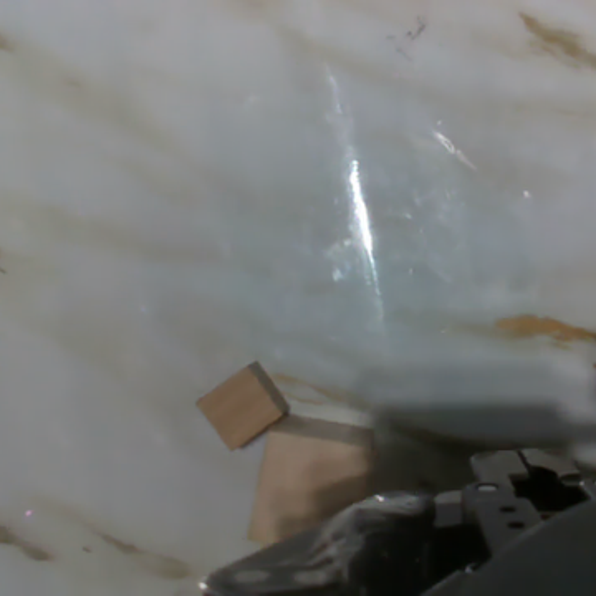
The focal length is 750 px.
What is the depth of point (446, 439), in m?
0.384
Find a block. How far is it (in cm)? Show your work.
Location: (244, 406)
Edge pixels: (226, 382), (262, 431)
Size in pixels = √((262 - 226)² + (431 - 382)²) = 61 px
Real size ≈ 2.9 cm
Depth = focal length · real size / size in pixels = 750 · 2.9 / 61 = 35.7 cm
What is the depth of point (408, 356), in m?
0.384
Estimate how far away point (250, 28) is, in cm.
38.2
